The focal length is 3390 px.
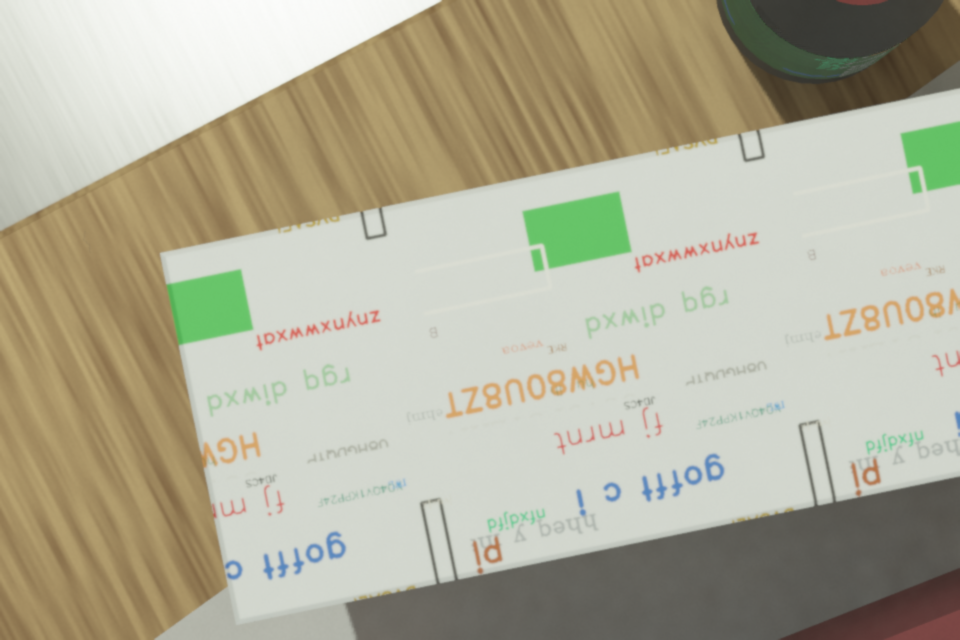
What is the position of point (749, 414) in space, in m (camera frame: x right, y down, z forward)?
(0.041, 0.014, 0.511)

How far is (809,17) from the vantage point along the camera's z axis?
0.70 m

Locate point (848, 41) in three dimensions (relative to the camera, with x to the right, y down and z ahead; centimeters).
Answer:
(7.6, -5.8, 70.4)

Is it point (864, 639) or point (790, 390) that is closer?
point (790, 390)

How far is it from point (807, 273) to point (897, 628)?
0.23m

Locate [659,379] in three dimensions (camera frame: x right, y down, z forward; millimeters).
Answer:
(27, 9, 511)

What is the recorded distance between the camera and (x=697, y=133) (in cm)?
78.7

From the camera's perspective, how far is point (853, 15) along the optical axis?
0.69 meters

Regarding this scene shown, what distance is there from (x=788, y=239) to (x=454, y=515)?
65 mm

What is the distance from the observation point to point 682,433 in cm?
51.1

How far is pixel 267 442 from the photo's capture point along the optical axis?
511 mm

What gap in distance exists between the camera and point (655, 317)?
1.677ft

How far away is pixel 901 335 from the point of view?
511 mm

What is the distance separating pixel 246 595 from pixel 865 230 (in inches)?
4.26

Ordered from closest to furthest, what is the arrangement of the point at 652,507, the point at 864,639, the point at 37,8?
the point at 652,507 < the point at 864,639 < the point at 37,8

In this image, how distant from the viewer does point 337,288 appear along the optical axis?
0.51 meters

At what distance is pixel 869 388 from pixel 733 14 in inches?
10.20

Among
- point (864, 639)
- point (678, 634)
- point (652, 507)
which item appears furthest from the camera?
point (678, 634)

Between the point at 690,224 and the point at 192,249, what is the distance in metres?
0.07

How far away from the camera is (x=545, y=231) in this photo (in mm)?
511

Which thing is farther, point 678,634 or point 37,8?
point 37,8

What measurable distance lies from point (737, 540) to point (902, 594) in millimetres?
40
